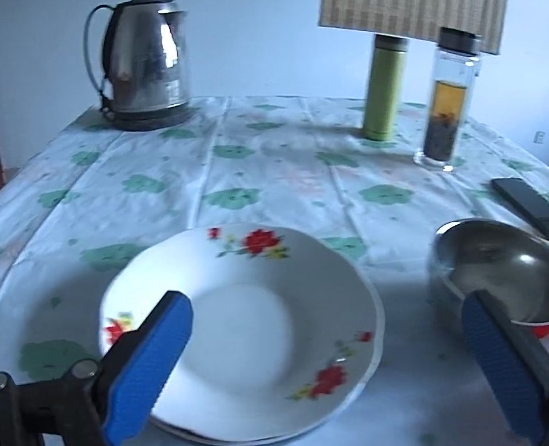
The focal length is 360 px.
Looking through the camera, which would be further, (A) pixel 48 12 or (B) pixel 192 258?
(A) pixel 48 12

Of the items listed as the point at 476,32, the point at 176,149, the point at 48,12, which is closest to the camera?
the point at 176,149

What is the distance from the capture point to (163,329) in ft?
0.331

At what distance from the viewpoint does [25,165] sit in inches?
18.49

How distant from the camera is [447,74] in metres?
0.433

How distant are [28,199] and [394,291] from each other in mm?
458

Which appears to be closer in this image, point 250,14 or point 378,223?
point 378,223

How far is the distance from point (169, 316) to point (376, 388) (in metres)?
0.167

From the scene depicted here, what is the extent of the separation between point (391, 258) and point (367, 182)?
0.519ft

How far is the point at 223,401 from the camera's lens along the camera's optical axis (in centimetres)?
19.0

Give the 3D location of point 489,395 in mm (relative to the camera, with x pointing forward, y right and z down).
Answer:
(195, 145, 126)

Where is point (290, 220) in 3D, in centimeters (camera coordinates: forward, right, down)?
(37.6, 1.7, -0.2)

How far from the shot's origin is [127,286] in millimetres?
232

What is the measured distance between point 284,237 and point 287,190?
0.156 metres

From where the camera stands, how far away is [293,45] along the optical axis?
170.9 cm

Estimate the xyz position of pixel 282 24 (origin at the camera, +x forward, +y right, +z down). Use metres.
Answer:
(1.644, 0.014, -1.029)

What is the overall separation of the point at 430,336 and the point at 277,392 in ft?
0.428

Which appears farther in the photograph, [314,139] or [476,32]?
[476,32]

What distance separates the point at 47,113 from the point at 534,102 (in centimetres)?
326.3

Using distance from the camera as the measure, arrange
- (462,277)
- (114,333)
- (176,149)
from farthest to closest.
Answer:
(176,149), (462,277), (114,333)

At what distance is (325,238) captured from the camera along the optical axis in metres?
0.349

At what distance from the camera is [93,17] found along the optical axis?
151.9cm

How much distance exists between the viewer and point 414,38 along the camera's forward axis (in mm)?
1715
